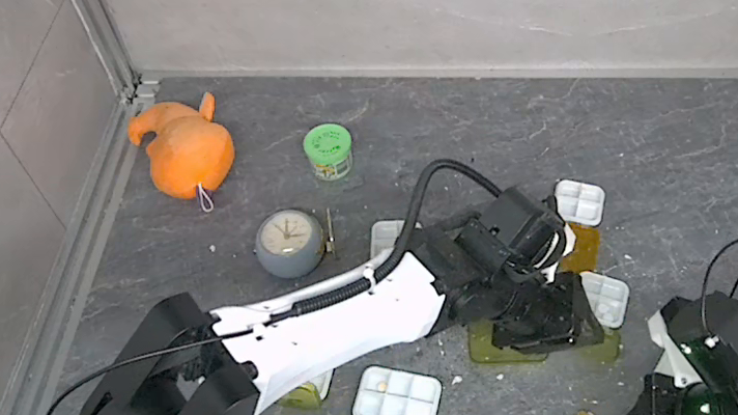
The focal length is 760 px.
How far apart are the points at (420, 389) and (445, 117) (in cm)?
43.7
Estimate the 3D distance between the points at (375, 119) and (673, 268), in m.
0.491
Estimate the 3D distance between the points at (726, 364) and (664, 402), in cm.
10.6
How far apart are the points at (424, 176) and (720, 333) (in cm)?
28.8
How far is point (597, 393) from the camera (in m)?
0.894
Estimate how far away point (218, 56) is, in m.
1.241
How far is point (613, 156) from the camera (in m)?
1.134
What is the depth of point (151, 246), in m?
1.031
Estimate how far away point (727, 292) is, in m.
0.988
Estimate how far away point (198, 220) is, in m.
1.057
